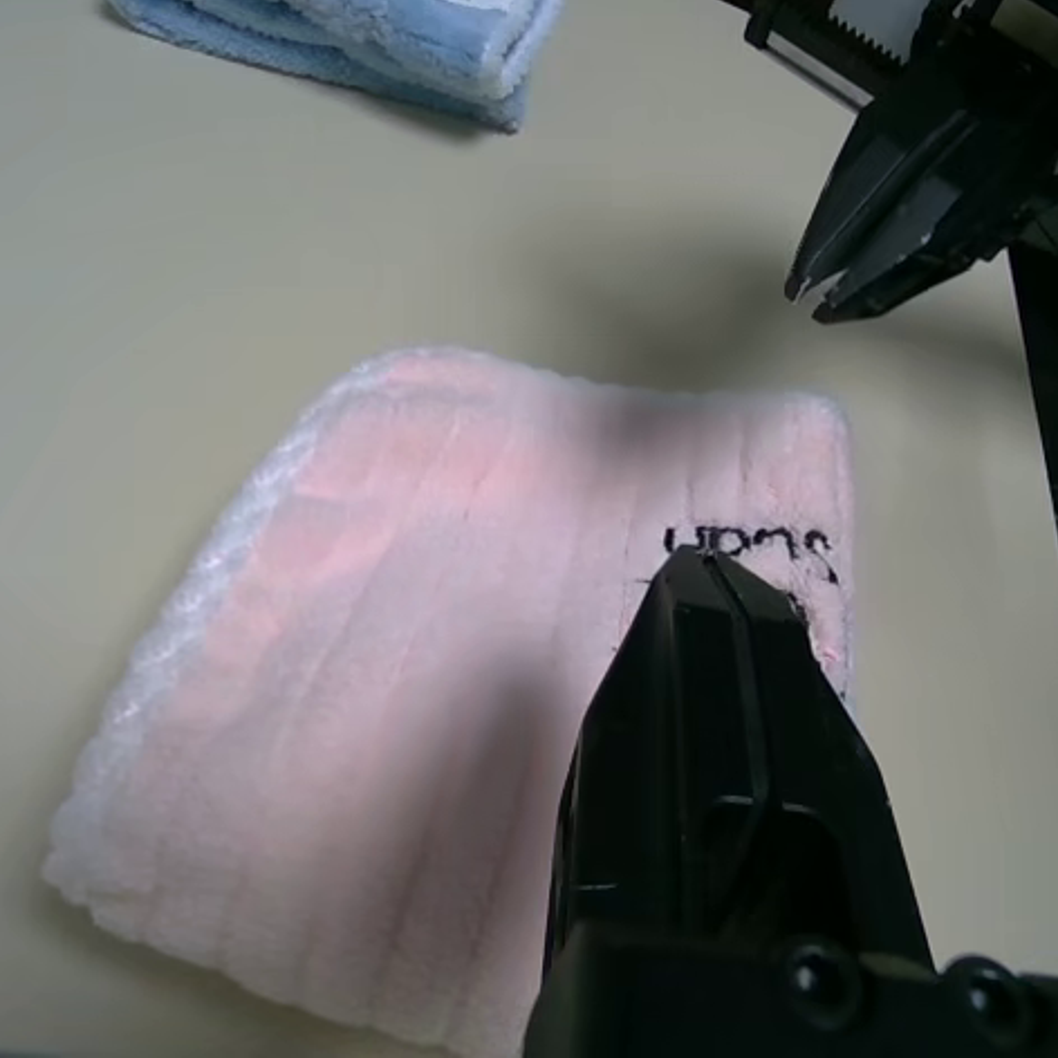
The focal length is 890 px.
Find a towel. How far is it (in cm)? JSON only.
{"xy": [310, 810], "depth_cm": 17.0}
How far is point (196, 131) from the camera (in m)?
0.28
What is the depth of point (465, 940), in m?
0.16
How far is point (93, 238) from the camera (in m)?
0.24
